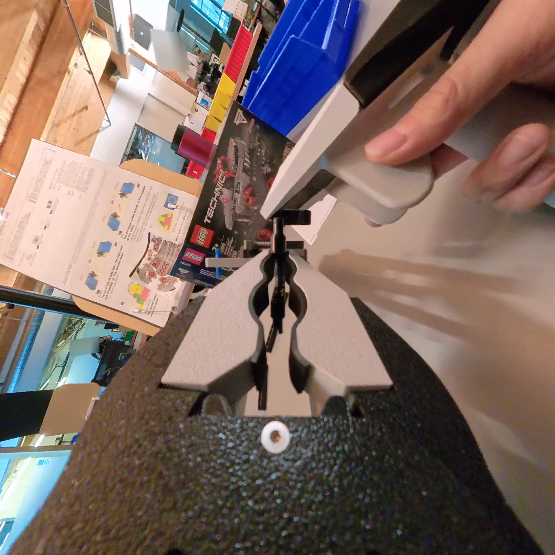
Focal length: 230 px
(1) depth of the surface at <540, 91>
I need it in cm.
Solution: Approx. 9.5 centimetres
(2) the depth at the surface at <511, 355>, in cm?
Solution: Approx. 12.3 centimetres
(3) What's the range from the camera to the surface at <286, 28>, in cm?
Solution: Approx. 51.0 centimetres
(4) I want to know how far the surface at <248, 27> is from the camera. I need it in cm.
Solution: Approx. 415.6 centimetres
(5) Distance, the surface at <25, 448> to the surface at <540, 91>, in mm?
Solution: Approx. 7001 millimetres
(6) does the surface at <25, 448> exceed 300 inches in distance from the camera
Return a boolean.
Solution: False
